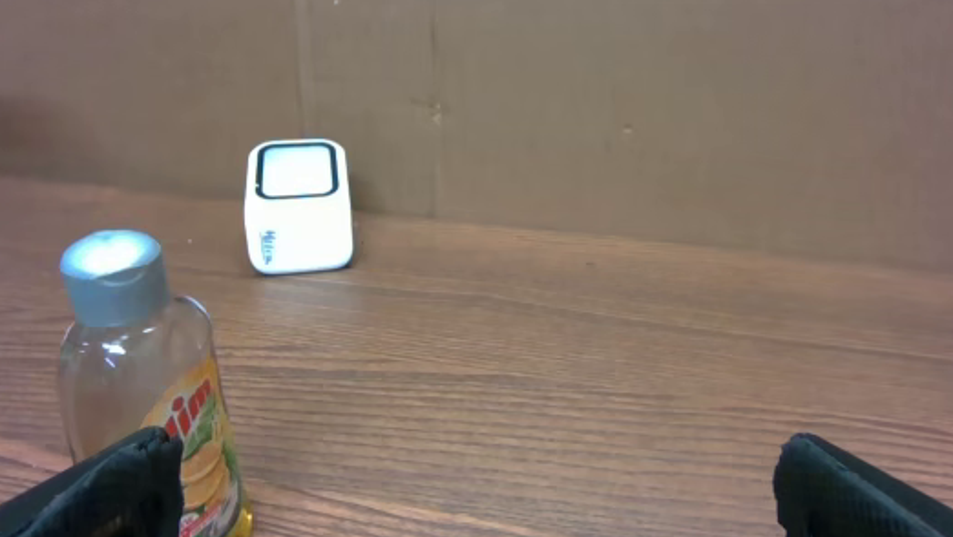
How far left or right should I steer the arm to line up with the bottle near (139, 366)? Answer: 12.9 centimeters left.
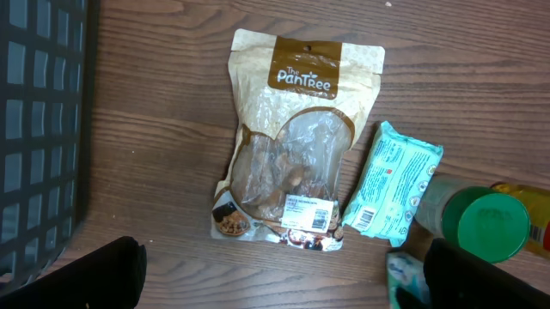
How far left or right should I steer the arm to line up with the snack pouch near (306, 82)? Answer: 3.0 centimeters right.
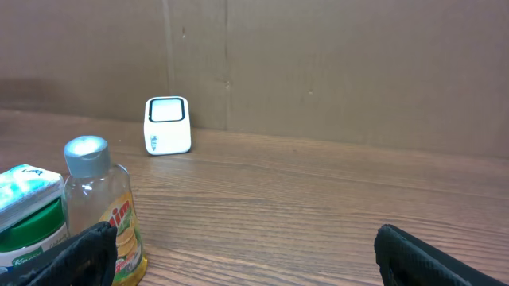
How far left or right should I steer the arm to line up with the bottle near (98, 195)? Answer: 12.9 centimeters left.
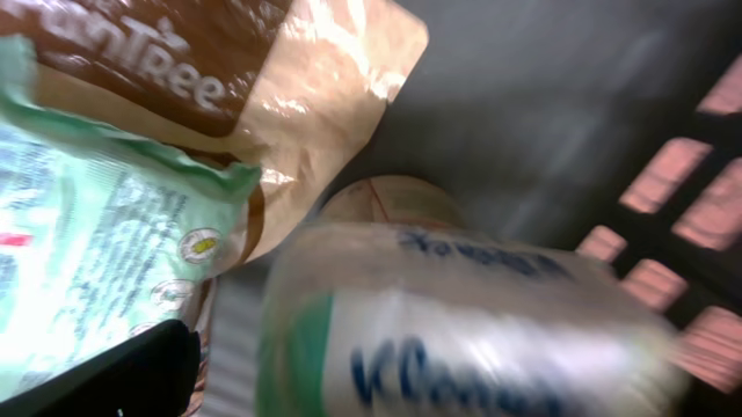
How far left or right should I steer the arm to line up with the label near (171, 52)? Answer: 5.8 centimeters left.
